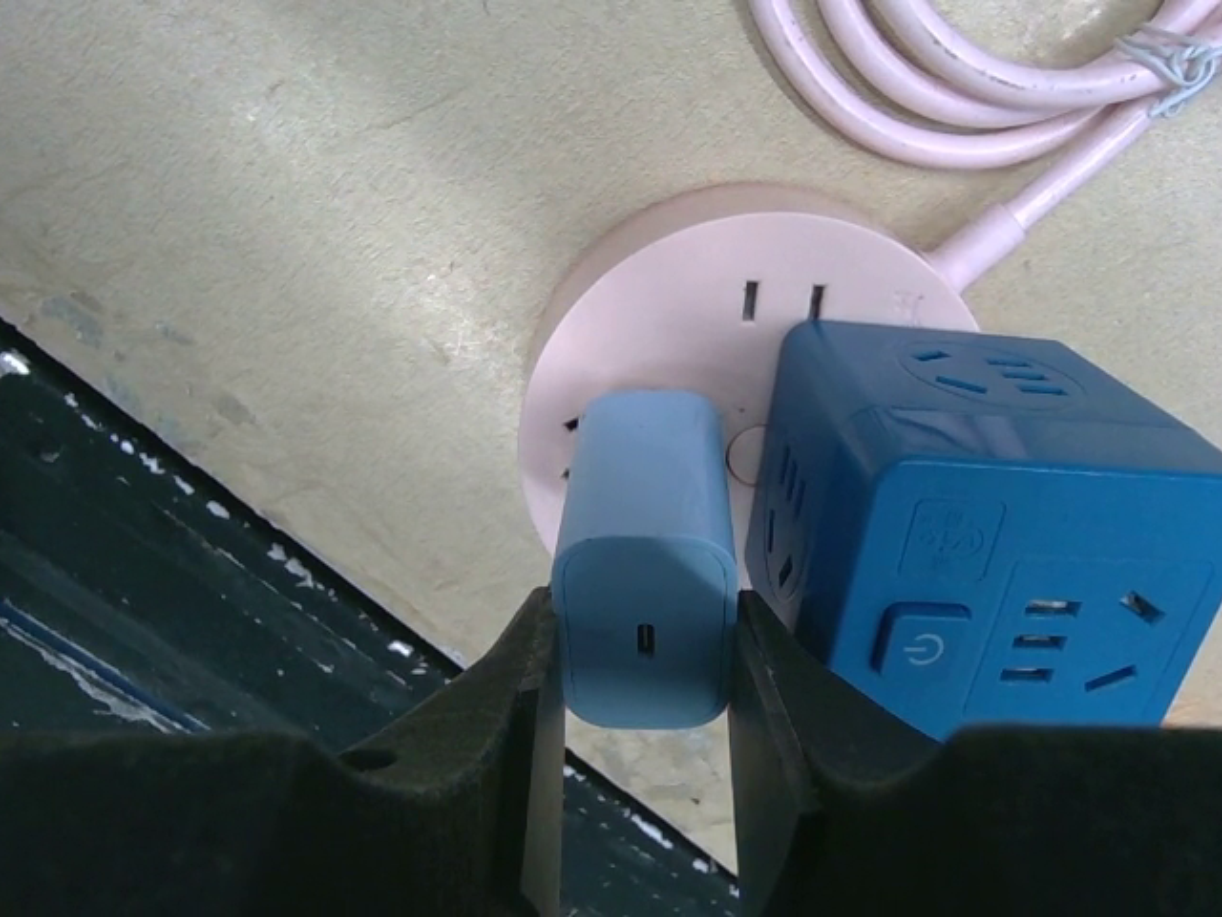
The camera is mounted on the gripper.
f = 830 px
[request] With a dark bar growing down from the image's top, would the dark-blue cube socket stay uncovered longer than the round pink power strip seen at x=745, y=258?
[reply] yes
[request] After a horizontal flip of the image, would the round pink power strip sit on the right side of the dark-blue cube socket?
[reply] yes
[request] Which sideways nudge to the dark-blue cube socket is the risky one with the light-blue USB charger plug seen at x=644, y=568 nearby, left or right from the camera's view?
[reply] left
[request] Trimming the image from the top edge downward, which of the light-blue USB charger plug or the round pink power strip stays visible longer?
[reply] the light-blue USB charger plug
